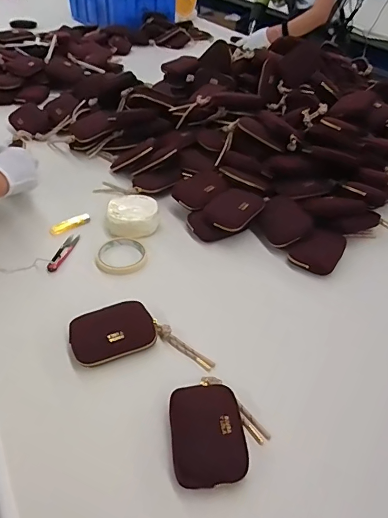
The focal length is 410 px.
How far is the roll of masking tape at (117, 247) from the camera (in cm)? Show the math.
Opposite edges: (95, 258), (146, 258)
True size ≈ 9.1 cm
Apparent size = 146 - 95 = 51 px
Depth = focal length · true size / apparent size = 410 · 9.1 / 51 = 73.2 cm
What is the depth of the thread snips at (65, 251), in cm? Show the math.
Opposite edges: (77, 234), (48, 272)
True size ≈ 8.5 cm
Apparent size = √((77 - 48)² + (272 - 234)²) = 48 px
Depth = focal length · true size / apparent size = 410 · 8.5 / 48 = 72.6 cm
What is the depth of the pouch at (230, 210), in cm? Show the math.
Opposite edges: (215, 227), (250, 192)
True size ≈ 9.5 cm
Apparent size = √((250 - 215)² + (227 - 192)²) = 49 px
Depth = focal length · true size / apparent size = 410 · 9.5 / 49 = 79.5 cm
